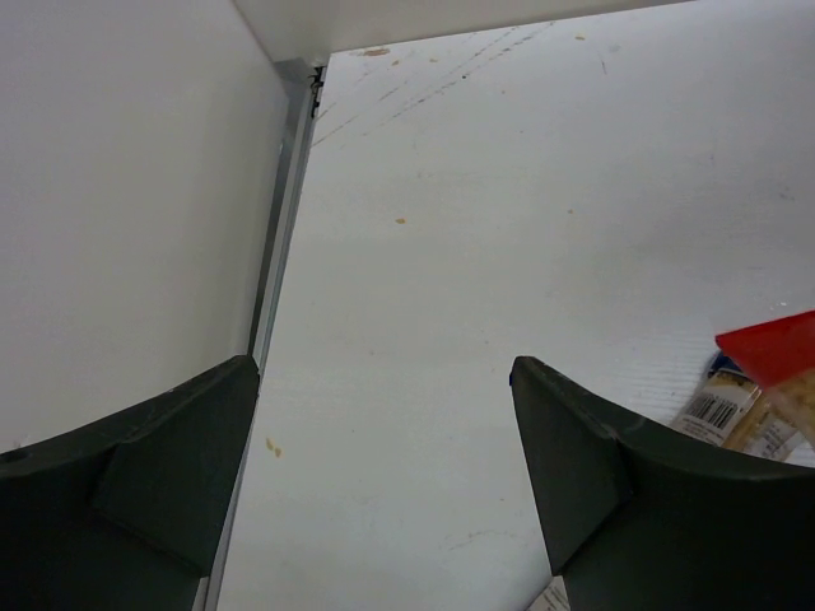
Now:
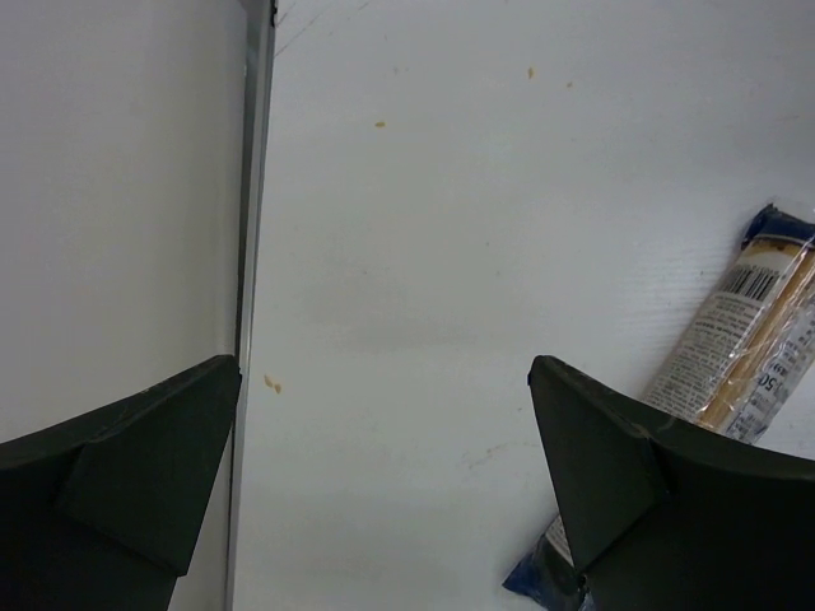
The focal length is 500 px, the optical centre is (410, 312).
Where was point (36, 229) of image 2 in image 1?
[86, 288]
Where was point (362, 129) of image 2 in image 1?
[383, 222]
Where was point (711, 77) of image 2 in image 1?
[690, 223]
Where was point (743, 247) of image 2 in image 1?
[709, 376]
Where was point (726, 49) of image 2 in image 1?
[704, 202]
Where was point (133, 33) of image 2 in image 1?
[192, 117]
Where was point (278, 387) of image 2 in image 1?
[278, 451]
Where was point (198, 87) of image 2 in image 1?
[238, 163]
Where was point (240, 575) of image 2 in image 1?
out of view
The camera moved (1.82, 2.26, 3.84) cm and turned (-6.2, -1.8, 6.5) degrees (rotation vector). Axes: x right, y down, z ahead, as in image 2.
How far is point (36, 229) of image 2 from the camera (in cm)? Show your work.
Same point in image 1: (86, 288)
Lens distortion: small
With the camera's turn undone = (86, 288) rotated by (6.2, 1.8, -6.5) degrees = (102, 270)
Parallax in x = 102 - 36 = 66 px
Pixels from centre = 102 - 410 = -308 px
Depth = (focal length * move right - pixels from centre * move ahead) / parallax = (500 * 1.82 - (-308) * 3.84) / 66 = (910 - (-1182.72)) / 66 = 2092.72 / 66 = 31.7 cm
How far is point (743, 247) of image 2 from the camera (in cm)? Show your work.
Same point in image 1: (709, 376)
Lens distortion: small
With the camera's turn undone = (709, 376) rotated by (6.2, 1.8, -6.5) degrees = (732, 287)
Parallax in y = 287 - 247 = 40 px
Pixels from centre = 287 - 312 = -25 px
Depth = (focal length * move down - pixels from centre * move ahead) / parallax = (500 * 2.26 - (-25) * 3.84) / 40 = (1130 - (-96)) / 40 = 1226 / 40 = 30.6 cm
